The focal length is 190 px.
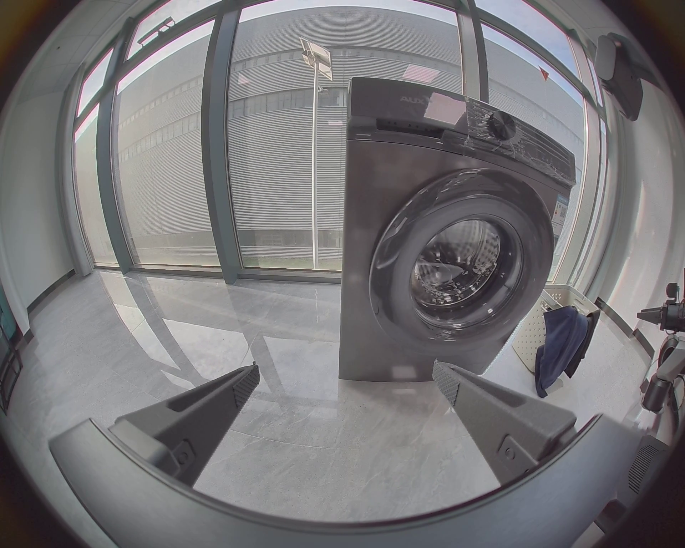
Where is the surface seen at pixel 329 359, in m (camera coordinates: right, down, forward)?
(-0.052, 0.350, 0.718)

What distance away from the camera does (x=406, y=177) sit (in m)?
0.304

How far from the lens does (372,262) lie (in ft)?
1.179

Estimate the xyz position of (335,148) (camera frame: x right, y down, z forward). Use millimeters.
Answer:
(-39, -693, 908)

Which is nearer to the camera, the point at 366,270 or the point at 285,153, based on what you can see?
the point at 366,270

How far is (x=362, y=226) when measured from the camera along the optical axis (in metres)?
0.357

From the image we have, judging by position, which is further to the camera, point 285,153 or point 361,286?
point 285,153

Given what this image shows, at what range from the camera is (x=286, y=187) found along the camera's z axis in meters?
1.024

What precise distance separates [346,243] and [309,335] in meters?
0.591

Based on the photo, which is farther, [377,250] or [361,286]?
[361,286]

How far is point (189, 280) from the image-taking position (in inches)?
46.77

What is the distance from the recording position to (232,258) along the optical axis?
1.162 m

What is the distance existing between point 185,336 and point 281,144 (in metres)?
1.157

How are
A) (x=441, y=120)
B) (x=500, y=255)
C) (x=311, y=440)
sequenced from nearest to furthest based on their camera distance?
(x=441, y=120)
(x=500, y=255)
(x=311, y=440)

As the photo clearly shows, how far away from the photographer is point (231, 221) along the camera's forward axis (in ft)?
3.632

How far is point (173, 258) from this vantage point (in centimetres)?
123.9

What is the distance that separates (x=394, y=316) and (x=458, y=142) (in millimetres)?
384

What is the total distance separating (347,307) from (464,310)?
0.348m

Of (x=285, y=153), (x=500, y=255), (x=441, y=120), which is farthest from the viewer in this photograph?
(x=285, y=153)

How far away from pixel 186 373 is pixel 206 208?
1.015 metres

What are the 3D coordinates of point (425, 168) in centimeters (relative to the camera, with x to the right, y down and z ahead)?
(15.0, -18.9, 29.2)

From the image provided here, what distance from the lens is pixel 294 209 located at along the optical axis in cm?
108.8

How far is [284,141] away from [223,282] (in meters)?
1.014
